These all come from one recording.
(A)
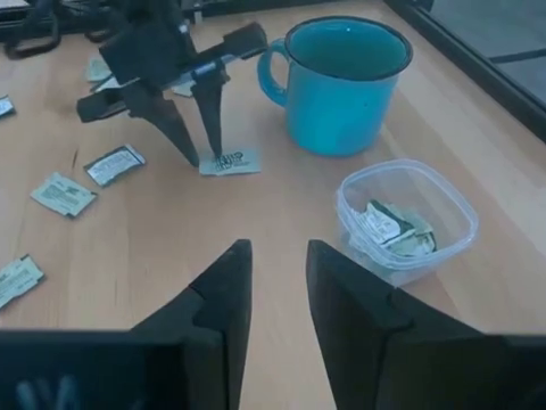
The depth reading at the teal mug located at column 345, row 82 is 0.31 meters.
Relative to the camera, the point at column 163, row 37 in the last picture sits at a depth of 0.28 meters.
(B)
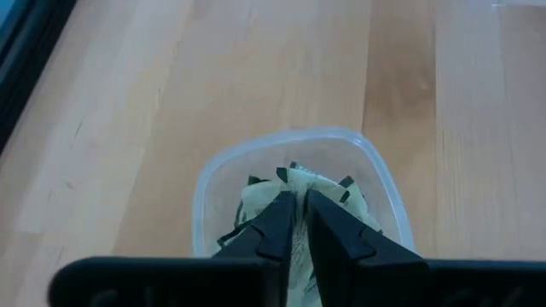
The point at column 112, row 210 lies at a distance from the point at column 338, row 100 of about 0.16 meters.
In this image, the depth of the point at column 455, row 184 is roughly 0.17 meters.
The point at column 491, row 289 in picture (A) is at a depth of 0.29 meters.
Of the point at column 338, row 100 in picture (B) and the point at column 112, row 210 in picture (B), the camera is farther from the point at column 338, row 100 in picture (B).
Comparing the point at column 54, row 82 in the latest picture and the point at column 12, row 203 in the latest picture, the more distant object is the point at column 54, row 82 in the latest picture.
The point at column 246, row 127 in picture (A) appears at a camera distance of 0.41 meters.
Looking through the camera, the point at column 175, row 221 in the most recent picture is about 0.16 meters away.
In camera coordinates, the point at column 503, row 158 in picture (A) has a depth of 0.39 meters.
